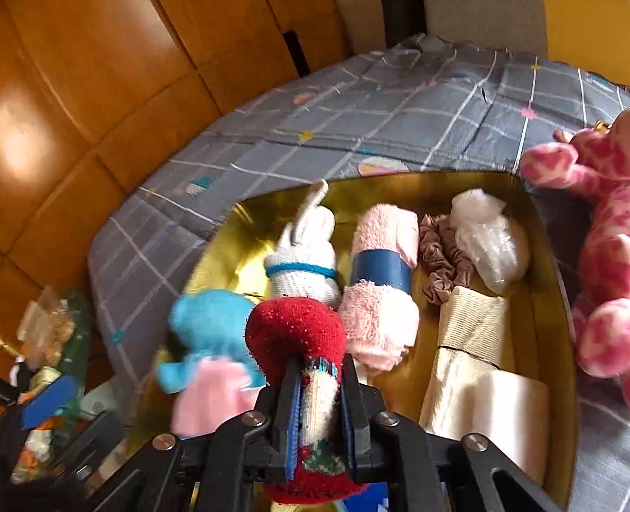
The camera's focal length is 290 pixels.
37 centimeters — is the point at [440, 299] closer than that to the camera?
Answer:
Yes
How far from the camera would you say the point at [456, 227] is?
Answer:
Approximately 19.6 centimeters
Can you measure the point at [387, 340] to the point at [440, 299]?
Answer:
Approximately 5.1 centimeters
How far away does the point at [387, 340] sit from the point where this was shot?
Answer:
Approximately 15.8 centimeters
